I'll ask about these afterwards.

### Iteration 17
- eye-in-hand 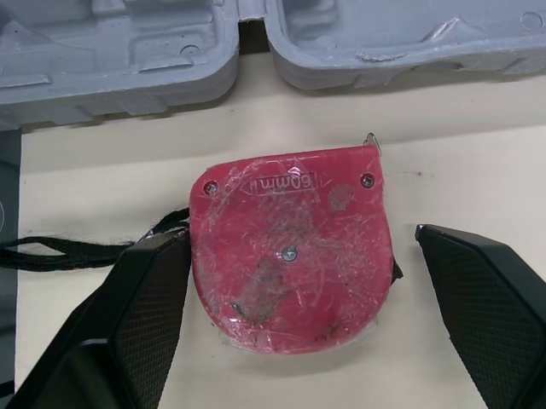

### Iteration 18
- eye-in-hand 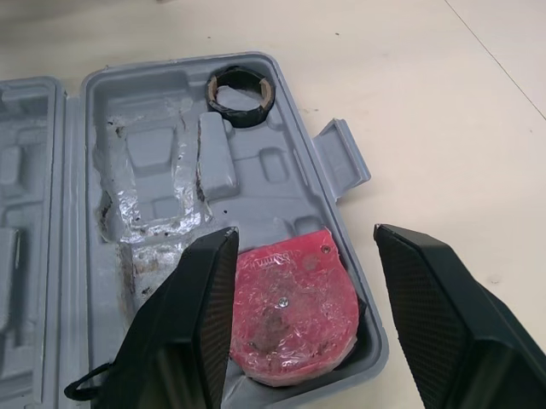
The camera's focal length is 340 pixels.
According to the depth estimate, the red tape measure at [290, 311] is 0.141 m from the camera.
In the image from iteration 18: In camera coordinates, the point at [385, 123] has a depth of 0.224 m.
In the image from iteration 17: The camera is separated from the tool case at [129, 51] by 0.111 m.
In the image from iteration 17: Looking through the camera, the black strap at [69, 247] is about 0.108 m away.
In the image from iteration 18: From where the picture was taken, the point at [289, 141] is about 0.193 m away.
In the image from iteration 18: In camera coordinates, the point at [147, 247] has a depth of 0.163 m.
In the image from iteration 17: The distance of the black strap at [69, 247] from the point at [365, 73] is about 0.108 m.
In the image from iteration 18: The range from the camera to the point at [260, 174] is 0.186 m.
